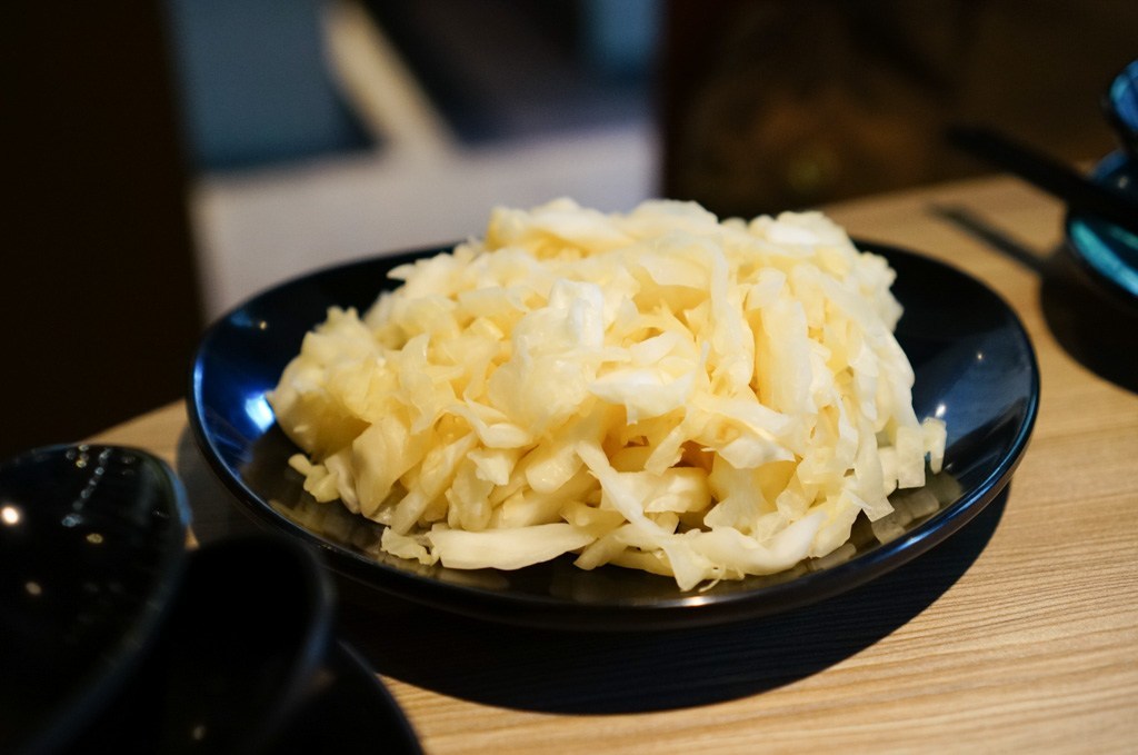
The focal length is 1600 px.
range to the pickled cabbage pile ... 37.7 cm
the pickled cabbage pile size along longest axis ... 15.8 cm
